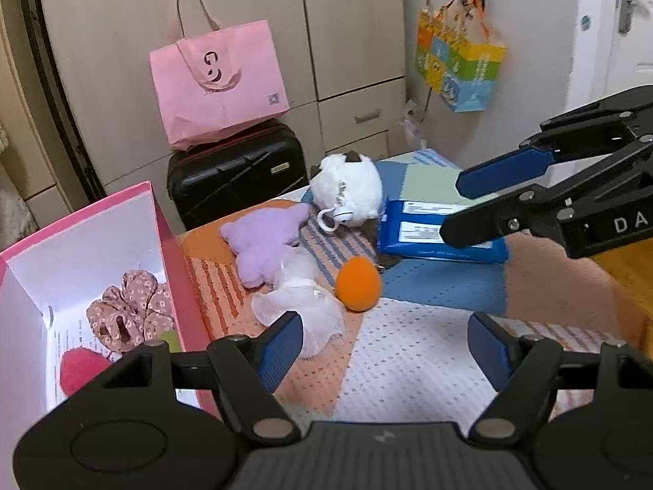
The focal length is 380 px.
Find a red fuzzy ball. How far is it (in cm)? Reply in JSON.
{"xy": [80, 369], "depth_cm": 23.2}
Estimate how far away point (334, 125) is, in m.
1.204
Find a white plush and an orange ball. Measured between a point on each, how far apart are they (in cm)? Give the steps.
White plush: at (350, 189), depth ≈ 38.3 cm
Orange ball: at (358, 284), depth ≈ 31.5 cm
Gap across the image ≈ 8.7 cm
Depth gap = 38.3 − 31.5 = 6.8 cm
Distance = √(gap across the image² + depth gap²) = √(8.7² + 6.8²) = 11.0 cm
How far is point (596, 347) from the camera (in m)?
0.283
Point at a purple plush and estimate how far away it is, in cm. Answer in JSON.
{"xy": [266, 242], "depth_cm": 36.3}
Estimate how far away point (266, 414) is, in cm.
6.5
